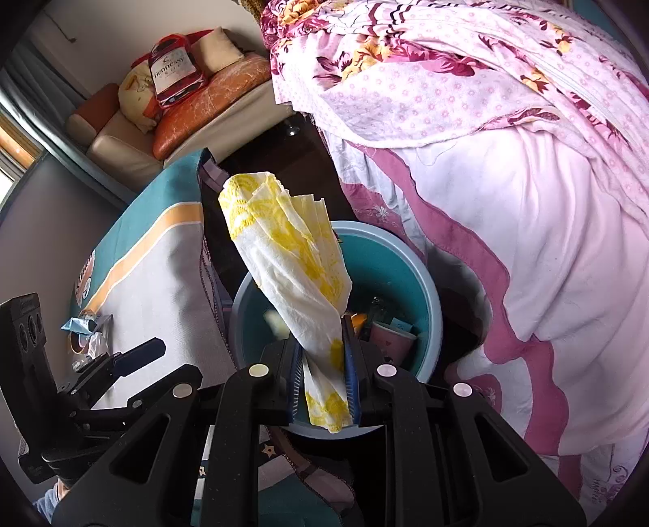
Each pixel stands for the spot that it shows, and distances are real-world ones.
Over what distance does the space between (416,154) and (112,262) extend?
55.8cm

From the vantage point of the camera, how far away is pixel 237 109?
85.2 centimetres

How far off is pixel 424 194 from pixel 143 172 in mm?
1144

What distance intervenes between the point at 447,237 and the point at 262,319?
0.248 metres

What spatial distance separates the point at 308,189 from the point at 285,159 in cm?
26.0

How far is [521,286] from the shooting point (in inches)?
5.34

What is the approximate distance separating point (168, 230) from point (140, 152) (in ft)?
2.732

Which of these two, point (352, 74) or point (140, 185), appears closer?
point (352, 74)

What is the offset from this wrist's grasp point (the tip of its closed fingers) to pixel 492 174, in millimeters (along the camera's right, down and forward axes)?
(121, -99, 10)

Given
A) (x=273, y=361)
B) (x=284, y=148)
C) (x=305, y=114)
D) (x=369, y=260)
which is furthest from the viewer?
(x=284, y=148)

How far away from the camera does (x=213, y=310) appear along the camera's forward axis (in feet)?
0.899

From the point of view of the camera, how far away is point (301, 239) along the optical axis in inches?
4.03

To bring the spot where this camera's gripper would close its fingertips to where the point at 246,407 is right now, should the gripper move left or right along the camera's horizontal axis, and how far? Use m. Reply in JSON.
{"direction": "left", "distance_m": 0.022}

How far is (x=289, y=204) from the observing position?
100 millimetres

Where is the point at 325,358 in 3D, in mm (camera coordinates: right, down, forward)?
(2, 39, 96)

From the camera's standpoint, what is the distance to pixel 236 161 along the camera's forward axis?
3.964 feet

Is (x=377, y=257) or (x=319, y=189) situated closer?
(x=377, y=257)

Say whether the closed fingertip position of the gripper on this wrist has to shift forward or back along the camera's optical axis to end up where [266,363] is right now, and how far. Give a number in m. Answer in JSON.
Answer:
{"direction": "back", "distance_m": 0.043}

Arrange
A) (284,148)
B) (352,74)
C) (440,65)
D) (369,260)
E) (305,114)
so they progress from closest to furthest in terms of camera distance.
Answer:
(440,65) < (352,74) < (369,260) < (305,114) < (284,148)

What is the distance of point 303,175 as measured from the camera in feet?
3.441

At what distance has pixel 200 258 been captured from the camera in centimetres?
31.0

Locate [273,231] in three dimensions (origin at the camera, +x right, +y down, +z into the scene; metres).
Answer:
(-0.018, -0.011, 0.094)

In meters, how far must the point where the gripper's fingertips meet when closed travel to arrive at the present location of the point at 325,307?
0.036

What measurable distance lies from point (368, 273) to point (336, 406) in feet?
0.880

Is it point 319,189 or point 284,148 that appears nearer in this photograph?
point 319,189

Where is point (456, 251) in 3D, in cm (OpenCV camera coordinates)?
(14.5, -1.0, 23.7)

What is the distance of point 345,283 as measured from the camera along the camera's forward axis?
0.395 feet
